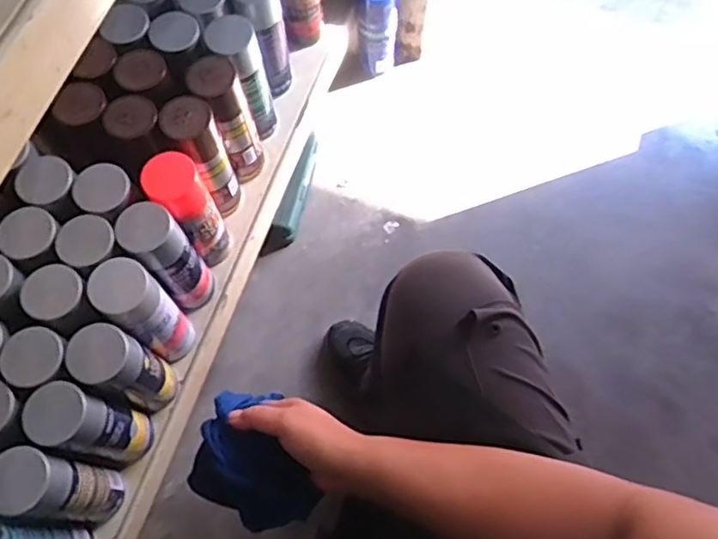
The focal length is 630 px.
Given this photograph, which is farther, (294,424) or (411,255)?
(411,255)

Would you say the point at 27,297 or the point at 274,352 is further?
the point at 274,352

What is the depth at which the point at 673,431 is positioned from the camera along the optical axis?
97.4 cm

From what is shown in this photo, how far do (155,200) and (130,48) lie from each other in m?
0.22

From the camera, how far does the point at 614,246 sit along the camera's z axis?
1077 mm

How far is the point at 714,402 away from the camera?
992 mm

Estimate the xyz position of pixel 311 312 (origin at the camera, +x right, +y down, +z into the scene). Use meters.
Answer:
(-0.077, 0.070, 1.015)

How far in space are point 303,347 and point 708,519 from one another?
2.225 ft

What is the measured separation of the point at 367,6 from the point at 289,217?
0.37m

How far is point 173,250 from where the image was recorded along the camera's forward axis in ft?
2.34

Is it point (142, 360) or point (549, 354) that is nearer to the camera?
point (142, 360)

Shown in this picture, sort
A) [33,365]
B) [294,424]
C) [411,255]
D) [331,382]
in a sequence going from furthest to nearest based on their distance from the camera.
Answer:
[411,255] > [331,382] > [33,365] > [294,424]

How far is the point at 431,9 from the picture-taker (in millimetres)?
1606

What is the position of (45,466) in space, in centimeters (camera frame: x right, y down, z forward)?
(-29.9, 18.8, 60.1)

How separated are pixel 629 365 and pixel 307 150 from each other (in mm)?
626

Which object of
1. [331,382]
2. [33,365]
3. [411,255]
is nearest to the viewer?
[33,365]

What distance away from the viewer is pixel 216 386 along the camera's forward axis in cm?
94.8

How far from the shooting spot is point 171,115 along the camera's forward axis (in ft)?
2.39

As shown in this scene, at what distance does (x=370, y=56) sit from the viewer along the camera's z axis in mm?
1115

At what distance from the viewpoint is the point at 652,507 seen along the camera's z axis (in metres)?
0.39

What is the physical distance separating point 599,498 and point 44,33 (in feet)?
1.47

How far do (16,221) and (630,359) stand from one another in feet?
2.96

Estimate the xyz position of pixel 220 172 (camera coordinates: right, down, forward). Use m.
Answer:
(-0.180, -0.125, 0.817)
